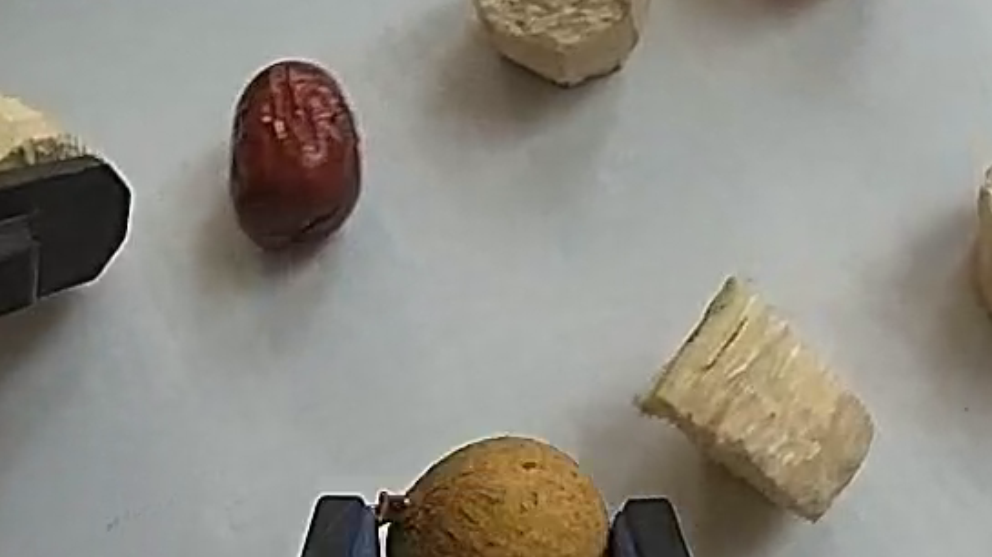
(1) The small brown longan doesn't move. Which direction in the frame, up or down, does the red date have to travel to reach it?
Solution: Down.
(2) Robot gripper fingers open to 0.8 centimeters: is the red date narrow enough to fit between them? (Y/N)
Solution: N.
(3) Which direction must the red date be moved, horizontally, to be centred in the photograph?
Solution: Right.
